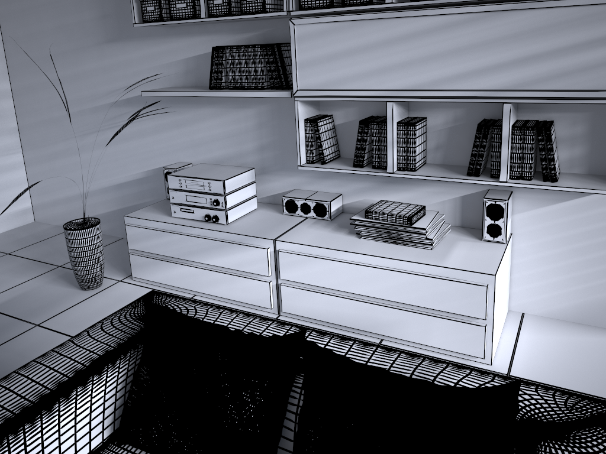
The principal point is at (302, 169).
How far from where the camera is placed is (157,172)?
12.8ft

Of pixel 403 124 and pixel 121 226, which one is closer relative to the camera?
pixel 403 124

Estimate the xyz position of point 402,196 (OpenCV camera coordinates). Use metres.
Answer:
(0.57, 0.16, 3.00)

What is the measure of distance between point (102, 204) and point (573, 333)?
11.4ft

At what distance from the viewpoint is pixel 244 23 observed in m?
3.24

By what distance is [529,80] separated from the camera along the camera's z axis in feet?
7.45

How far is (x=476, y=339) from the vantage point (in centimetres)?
237

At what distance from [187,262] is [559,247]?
2.08 m

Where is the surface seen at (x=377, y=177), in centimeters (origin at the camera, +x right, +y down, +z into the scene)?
(43, 5, 305)

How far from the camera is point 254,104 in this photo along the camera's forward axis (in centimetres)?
334

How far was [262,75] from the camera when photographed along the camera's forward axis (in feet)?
9.85

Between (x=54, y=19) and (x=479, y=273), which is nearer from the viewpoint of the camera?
(x=479, y=273)

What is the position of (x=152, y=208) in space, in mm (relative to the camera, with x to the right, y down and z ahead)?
(-1000, 265, 3464)

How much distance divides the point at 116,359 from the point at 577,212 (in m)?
2.19

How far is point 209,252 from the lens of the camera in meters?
3.03

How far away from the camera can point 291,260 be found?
2.77 meters

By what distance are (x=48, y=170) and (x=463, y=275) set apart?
3.66m

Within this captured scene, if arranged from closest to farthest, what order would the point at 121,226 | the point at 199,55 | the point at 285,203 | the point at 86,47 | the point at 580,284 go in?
the point at 580,284, the point at 285,203, the point at 199,55, the point at 86,47, the point at 121,226

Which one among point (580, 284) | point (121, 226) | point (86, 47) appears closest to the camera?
point (580, 284)

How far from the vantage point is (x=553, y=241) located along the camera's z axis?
8.74ft

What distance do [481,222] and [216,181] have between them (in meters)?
1.50

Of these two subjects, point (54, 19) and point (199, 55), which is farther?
point (54, 19)

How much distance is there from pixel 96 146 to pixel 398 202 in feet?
8.34
